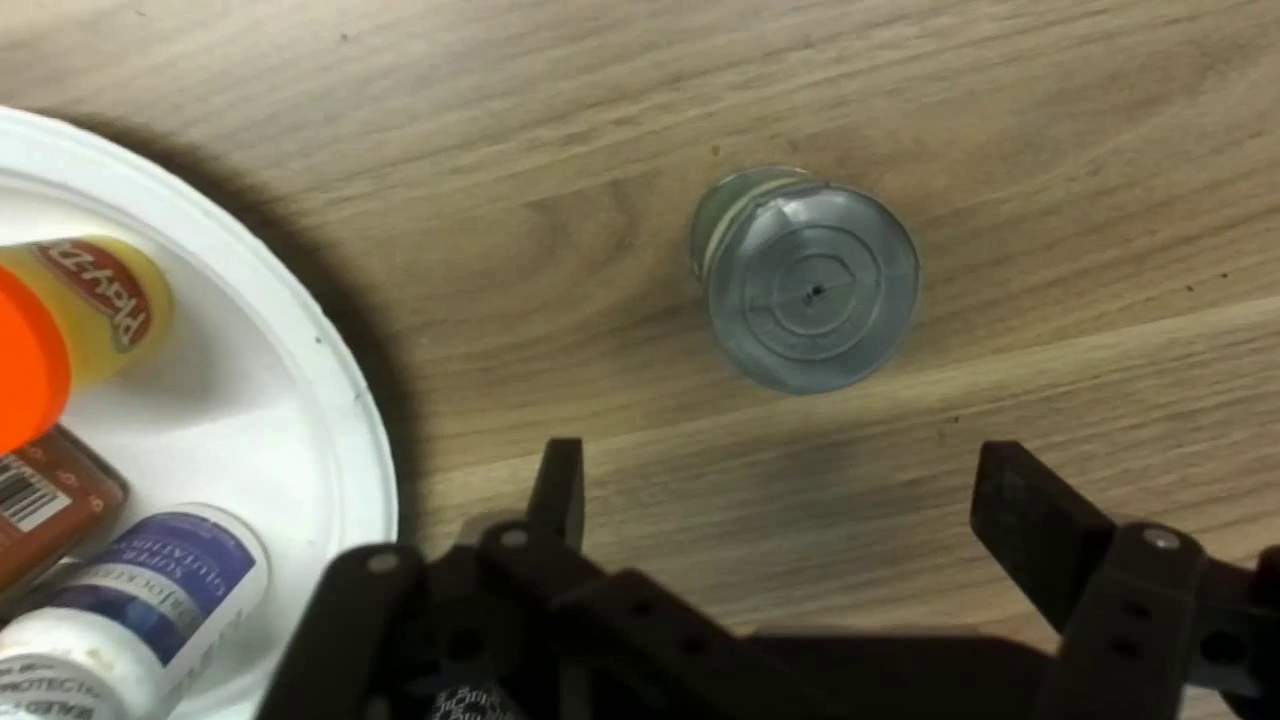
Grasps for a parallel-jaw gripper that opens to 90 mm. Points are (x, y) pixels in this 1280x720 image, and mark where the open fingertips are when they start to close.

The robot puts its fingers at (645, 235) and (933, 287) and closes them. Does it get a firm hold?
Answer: Yes

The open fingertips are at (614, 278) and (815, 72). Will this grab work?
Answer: No

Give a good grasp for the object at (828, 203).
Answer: [[691, 356], [897, 171]]

